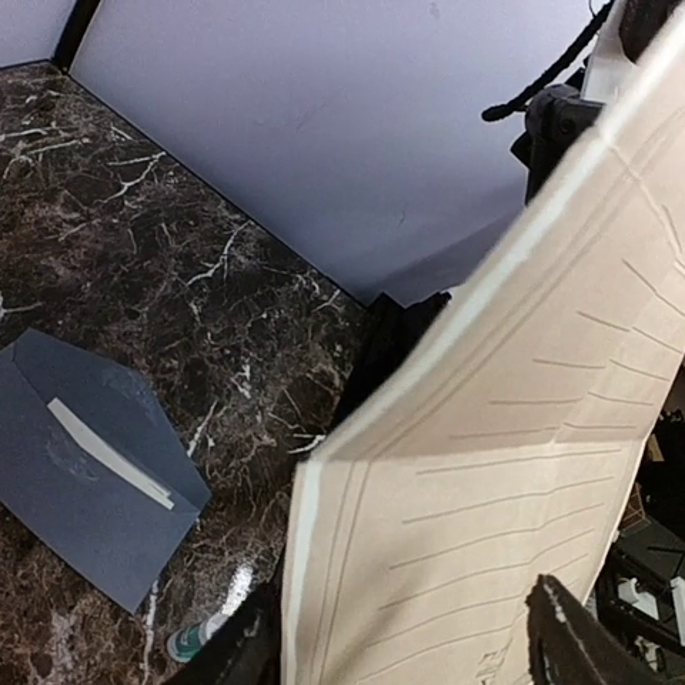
Which side edge of the image, left or right, would the white strip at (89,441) reach if pushed sideways along the longest route out? -> Right
If we cropped this photo down to only its left half, would the white strip still be in it? -> Yes
